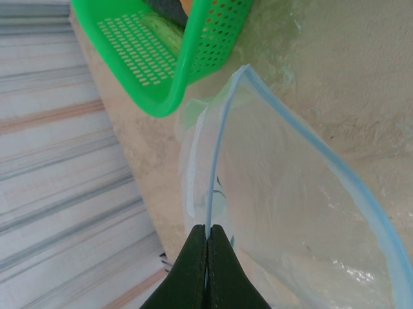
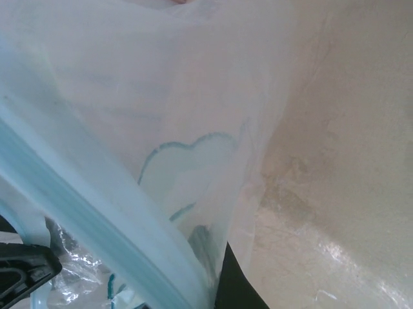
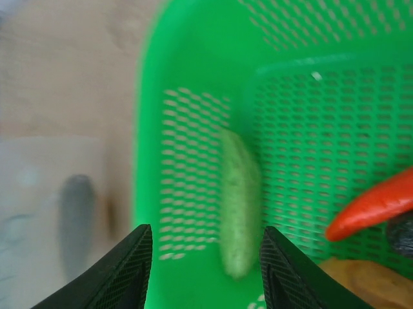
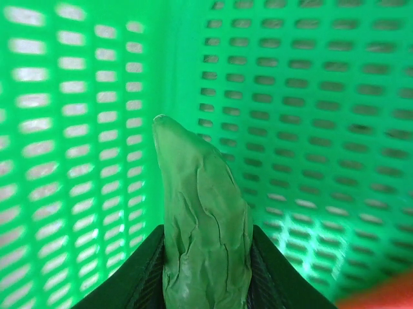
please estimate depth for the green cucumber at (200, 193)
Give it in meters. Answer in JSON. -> {"result_m": 0.077}
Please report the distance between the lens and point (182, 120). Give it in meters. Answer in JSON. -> {"result_m": 0.114}
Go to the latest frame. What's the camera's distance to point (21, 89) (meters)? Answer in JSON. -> {"result_m": 0.068}
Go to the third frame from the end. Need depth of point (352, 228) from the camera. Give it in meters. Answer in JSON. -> {"result_m": 0.248}
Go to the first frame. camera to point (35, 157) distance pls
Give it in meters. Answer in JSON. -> {"result_m": 0.620}
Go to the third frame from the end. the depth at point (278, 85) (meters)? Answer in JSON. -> {"result_m": 0.323}
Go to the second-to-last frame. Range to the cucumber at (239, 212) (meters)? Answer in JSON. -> {"result_m": 0.206}
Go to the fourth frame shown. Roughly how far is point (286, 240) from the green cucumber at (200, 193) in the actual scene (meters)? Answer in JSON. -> {"result_m": 0.056}
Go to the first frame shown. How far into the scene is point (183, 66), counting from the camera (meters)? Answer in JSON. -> {"result_m": 0.202}
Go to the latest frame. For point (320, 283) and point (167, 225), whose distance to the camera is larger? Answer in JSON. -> {"result": "point (320, 283)"}
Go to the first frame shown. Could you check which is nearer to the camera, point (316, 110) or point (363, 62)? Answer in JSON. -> {"result": "point (363, 62)"}
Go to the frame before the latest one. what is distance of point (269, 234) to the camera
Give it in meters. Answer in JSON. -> {"result_m": 0.086}
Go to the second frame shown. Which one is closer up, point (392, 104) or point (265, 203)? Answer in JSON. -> {"result": "point (392, 104)"}
